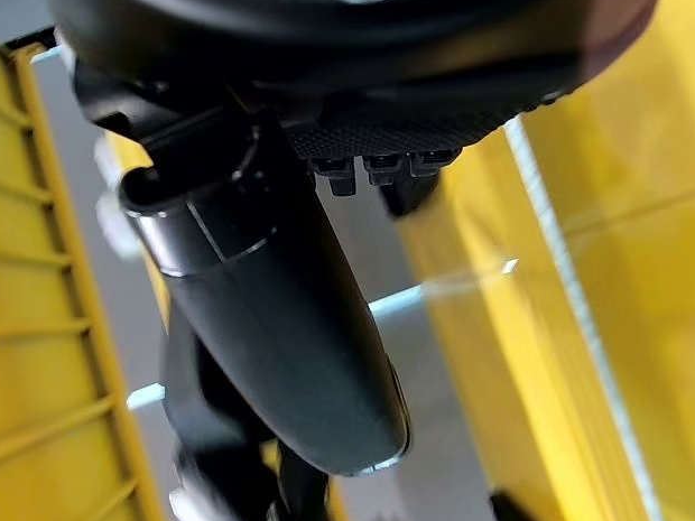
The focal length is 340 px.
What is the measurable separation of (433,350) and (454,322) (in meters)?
0.179

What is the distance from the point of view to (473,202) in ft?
1.540

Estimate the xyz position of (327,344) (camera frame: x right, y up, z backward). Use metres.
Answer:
(-0.004, -0.018, -0.071)

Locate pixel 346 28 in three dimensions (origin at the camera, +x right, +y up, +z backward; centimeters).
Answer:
(0.0, 3.1, -4.6)

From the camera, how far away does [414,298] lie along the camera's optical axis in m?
0.825

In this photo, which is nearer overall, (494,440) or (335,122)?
(335,122)

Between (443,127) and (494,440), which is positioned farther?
(494,440)

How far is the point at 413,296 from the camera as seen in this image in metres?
0.825

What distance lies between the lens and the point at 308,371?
73 millimetres

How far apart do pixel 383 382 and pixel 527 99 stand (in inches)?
2.70

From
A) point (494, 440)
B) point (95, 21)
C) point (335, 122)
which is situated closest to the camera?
point (95, 21)

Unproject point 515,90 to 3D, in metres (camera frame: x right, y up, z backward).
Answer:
(0.029, 0.029, -0.059)

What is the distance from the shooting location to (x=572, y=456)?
1.314 feet

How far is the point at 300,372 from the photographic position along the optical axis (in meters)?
0.072

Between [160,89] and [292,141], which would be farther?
[292,141]

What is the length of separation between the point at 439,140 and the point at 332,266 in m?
0.039

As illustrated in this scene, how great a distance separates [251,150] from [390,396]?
0.070 meters

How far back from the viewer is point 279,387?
0.243ft

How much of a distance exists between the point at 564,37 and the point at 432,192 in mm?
553

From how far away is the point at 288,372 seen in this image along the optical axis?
72 mm

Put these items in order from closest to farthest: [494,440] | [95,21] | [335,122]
[95,21]
[335,122]
[494,440]

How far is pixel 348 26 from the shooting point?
46 mm

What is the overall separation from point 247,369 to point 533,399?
0.502 metres
